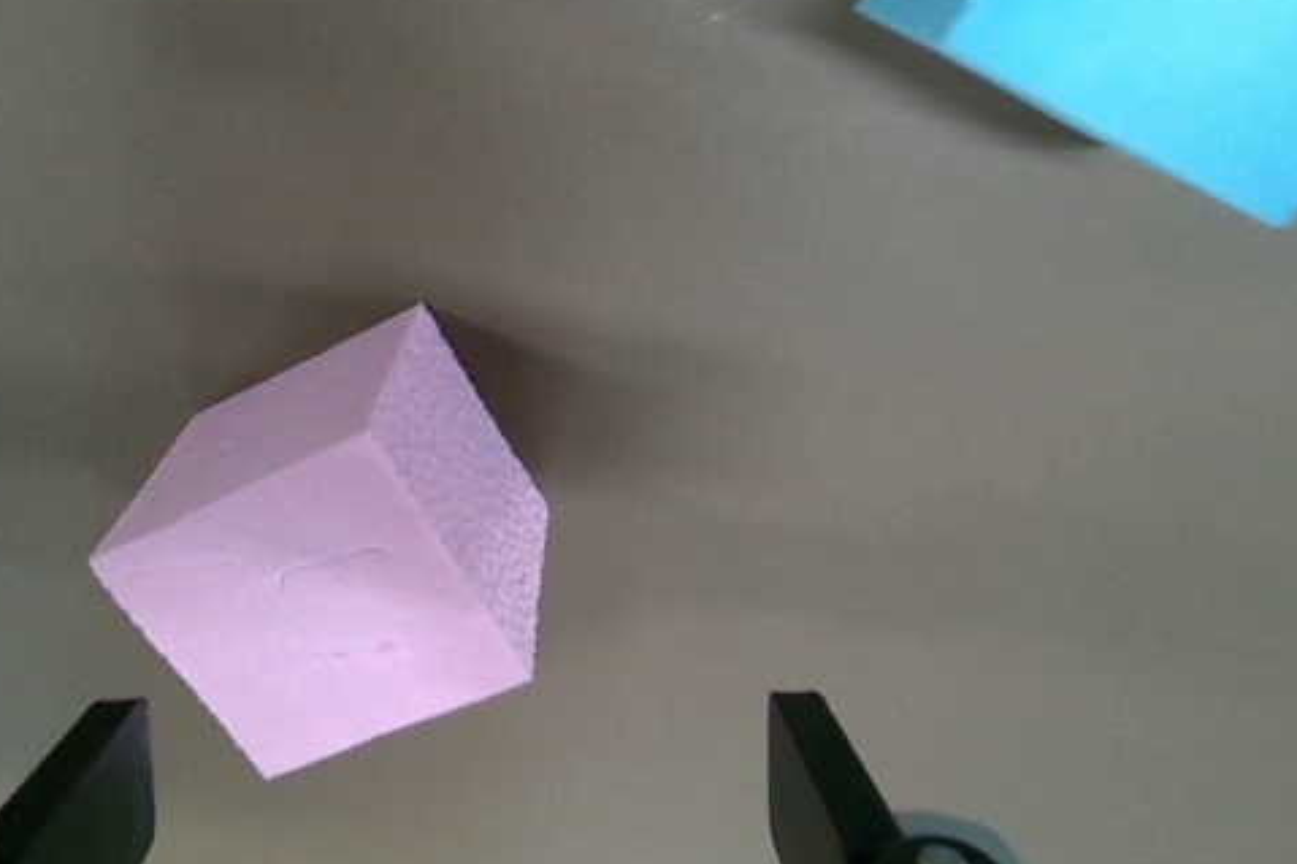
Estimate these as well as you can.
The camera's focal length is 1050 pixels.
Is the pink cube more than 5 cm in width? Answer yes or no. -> Yes.
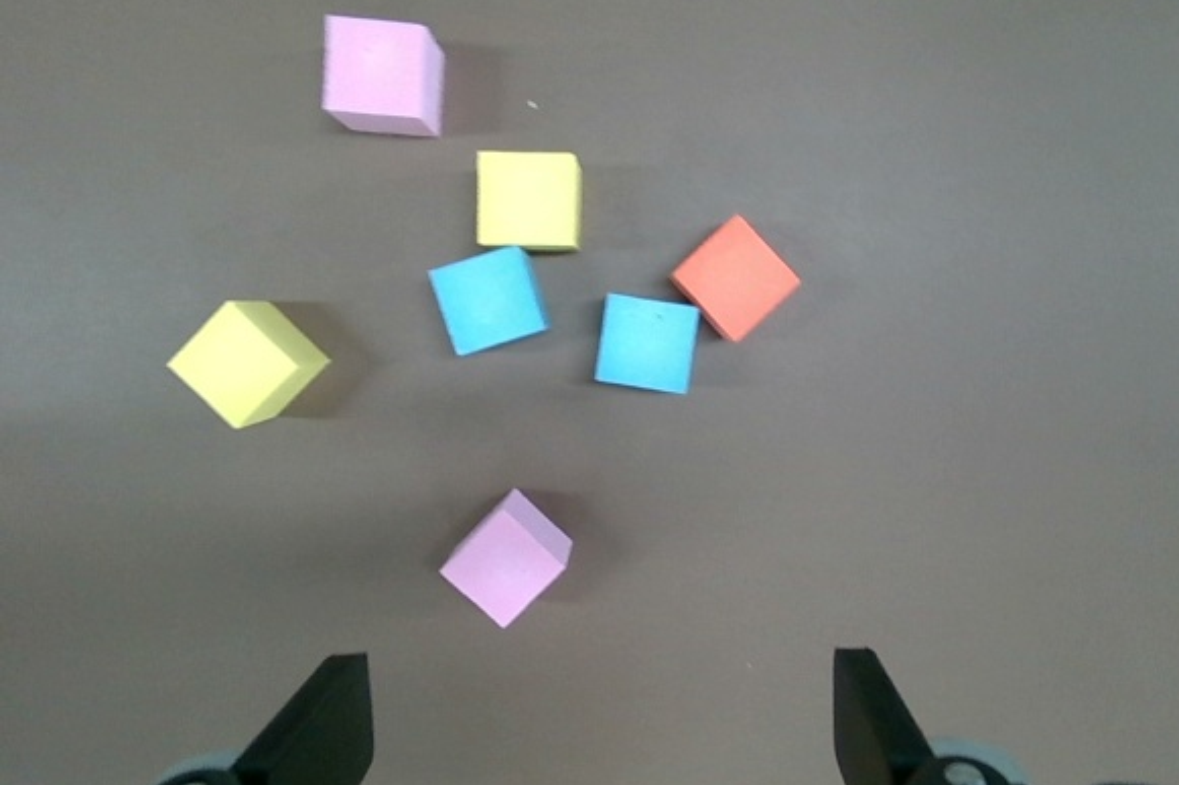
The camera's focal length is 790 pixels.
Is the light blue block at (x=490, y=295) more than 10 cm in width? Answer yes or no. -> No.
